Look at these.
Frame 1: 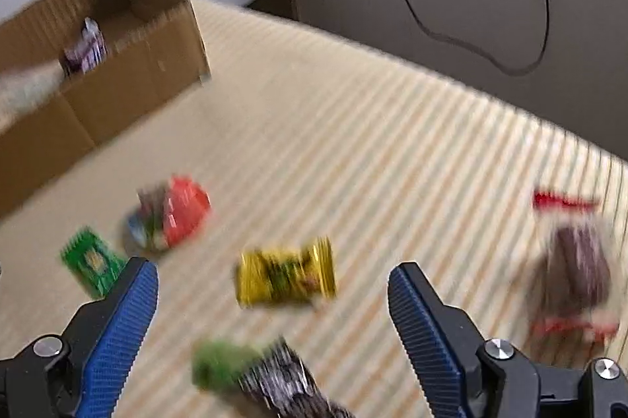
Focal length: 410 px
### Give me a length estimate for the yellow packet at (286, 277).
4.8 cm

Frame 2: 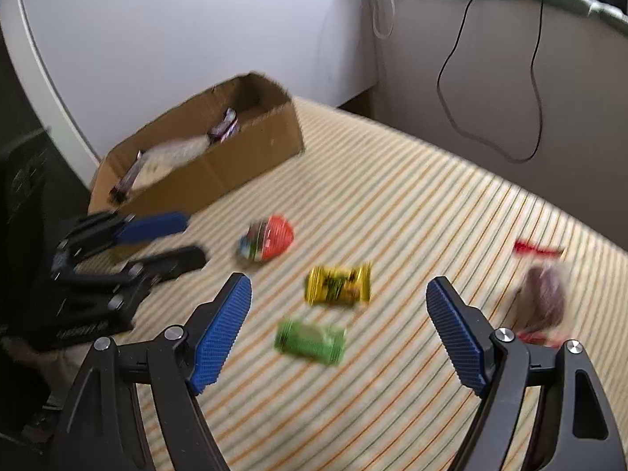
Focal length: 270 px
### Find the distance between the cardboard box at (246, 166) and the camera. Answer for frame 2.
25.9 cm

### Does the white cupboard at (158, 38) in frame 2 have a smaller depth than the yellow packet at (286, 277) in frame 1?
No

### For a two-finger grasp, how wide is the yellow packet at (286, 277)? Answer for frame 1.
2.7 cm

